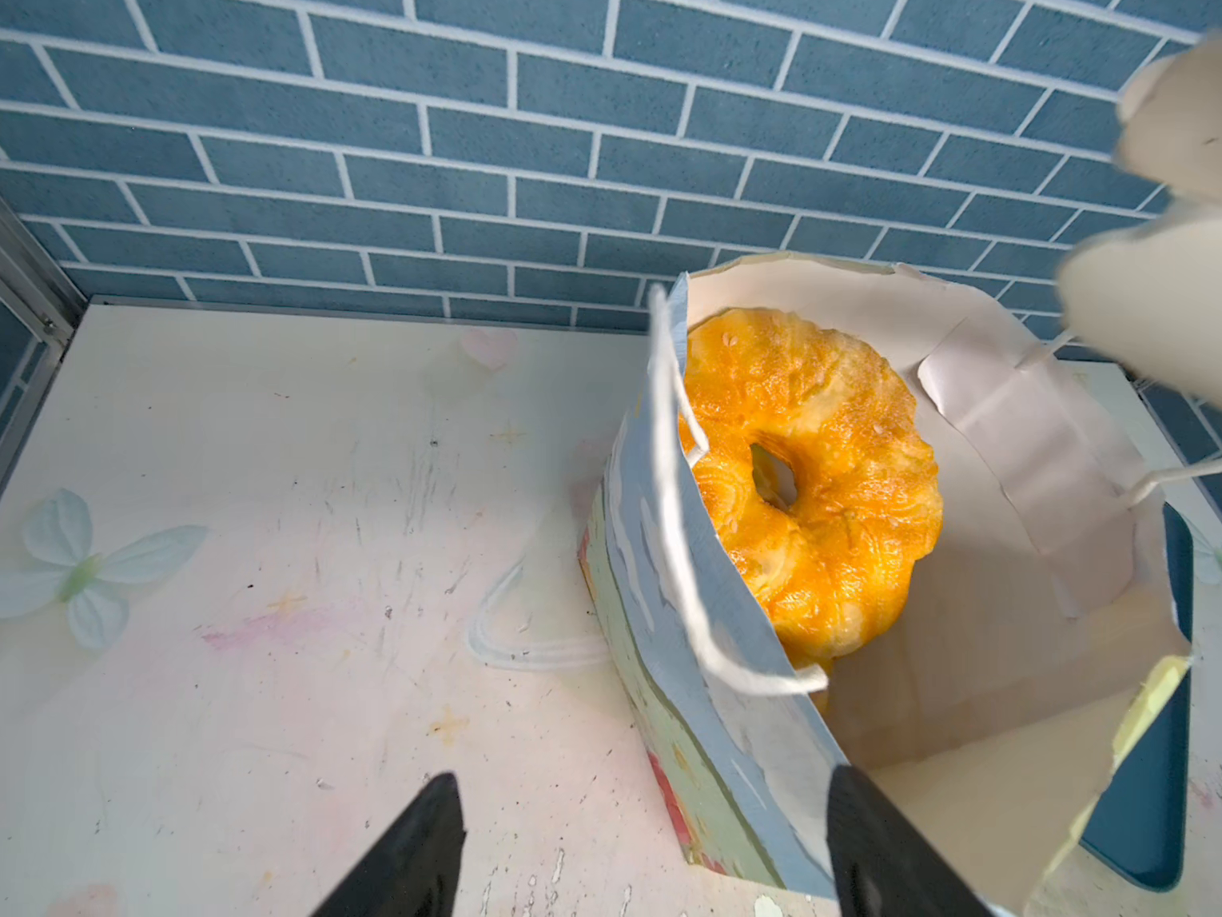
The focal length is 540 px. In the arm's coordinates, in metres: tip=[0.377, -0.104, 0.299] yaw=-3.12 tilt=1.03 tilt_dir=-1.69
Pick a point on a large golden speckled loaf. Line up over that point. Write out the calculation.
Large golden speckled loaf: pixel (794, 388)
Where the gripper would land: (526, 826)
Gap right in the image ≈ 0.070 m
Gap up in the image ≈ 0.129 m
Image right, in the arm's axes = (cos(yaw), sin(yaw)) = (cos(-3.12), sin(-3.12)) = (-1.000, -0.022)
Image up, in the arm's axes = (-sin(yaw), cos(yaw)) = (0.022, -1.000)
Move = gap right × image right + gap up × image up = 0.070 × (-1.000, -0.022) + 0.129 × (0.022, -1.000) = (-0.067, -0.131) m
New position = tip + move = (0.377, -0.104) + (-0.067, -0.131) = (0.310, -0.235) m
Distance to move = √((-0.067)² + (-0.131)²) = 0.147 m
Already lined up (within 0.02 m)? 0.147 ≥ 0.02, so no
